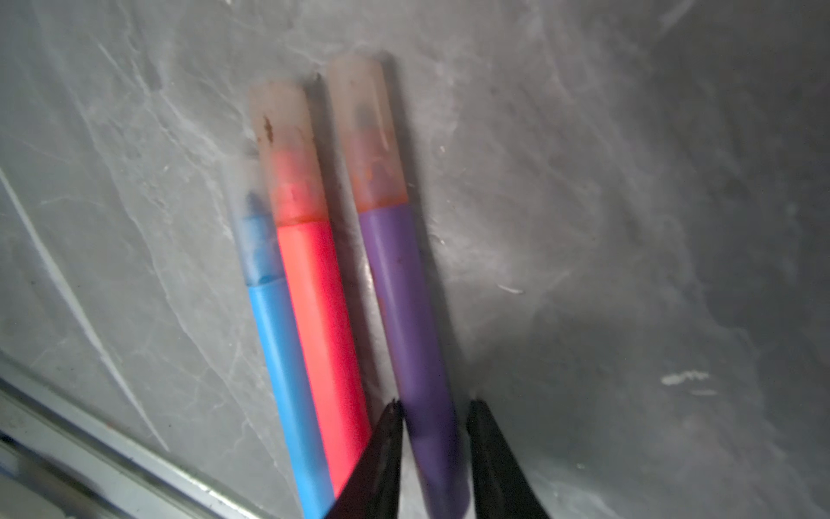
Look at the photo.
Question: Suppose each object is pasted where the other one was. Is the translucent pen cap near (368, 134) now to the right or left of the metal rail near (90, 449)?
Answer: Left

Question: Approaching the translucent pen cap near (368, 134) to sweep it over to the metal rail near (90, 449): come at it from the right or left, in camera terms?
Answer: Right

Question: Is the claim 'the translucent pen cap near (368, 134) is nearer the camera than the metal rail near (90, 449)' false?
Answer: No

